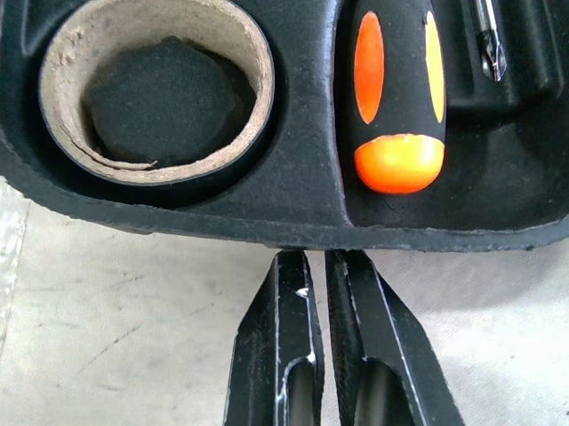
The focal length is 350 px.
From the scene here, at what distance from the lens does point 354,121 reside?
0.325 feet

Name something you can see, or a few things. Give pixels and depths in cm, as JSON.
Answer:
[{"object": "tape roll", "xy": [63, 133], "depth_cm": 9.1}]

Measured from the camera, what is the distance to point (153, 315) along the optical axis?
109mm

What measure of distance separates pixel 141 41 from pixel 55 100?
31 millimetres

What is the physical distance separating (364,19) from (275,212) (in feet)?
0.206

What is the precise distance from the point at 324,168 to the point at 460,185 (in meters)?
0.045

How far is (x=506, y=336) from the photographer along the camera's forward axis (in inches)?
3.94

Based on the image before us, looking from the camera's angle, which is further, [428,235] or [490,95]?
[490,95]

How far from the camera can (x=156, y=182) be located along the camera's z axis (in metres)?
0.088

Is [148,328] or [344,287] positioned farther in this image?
[148,328]

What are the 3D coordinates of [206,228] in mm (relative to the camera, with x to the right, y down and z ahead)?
(-16, 4, 78)

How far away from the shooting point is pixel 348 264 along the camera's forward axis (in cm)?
8.1

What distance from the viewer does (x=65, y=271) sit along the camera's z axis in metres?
0.116

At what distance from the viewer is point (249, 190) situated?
90 mm

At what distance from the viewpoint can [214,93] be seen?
0.323 feet

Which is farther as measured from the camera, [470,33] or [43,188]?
[470,33]

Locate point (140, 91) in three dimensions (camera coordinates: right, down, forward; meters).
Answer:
(-0.039, -0.034, 0.100)

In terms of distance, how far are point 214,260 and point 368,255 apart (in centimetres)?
4.8
